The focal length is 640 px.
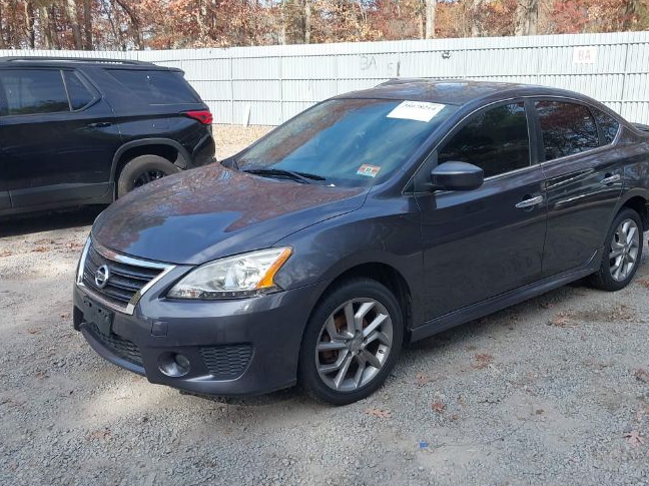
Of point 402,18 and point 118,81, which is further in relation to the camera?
point 402,18

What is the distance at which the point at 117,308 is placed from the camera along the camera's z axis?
10.9 feet

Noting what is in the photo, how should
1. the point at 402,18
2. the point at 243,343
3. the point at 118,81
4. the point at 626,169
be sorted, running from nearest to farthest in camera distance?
the point at 243,343 < the point at 626,169 < the point at 118,81 < the point at 402,18

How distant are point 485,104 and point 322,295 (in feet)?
5.96

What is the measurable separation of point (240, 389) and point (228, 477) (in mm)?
415

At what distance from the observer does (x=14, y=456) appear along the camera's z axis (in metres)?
3.20

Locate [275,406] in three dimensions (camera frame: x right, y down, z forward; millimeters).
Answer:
(-269, 912, 3577)

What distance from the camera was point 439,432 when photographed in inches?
130

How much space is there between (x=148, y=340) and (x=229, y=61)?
17.8m

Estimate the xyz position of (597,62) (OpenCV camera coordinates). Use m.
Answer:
(6.53, -4.31, 15.04)

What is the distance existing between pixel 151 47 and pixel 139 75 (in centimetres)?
2853

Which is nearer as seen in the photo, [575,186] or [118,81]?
[575,186]

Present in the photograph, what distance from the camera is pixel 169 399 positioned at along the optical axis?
370 centimetres

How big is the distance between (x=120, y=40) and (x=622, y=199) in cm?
3687

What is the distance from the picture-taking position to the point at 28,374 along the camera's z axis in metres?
4.03

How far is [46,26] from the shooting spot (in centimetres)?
3308

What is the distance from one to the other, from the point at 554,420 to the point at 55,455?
8.40 ft

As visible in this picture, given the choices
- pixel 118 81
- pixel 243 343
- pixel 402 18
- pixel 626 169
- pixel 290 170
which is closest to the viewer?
pixel 243 343

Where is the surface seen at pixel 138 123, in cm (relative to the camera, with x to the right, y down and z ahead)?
(-215, -138, 761)

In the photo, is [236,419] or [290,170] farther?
[290,170]

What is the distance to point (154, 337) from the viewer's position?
314cm

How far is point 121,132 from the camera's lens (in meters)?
7.47

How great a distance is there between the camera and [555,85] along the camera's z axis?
1539cm
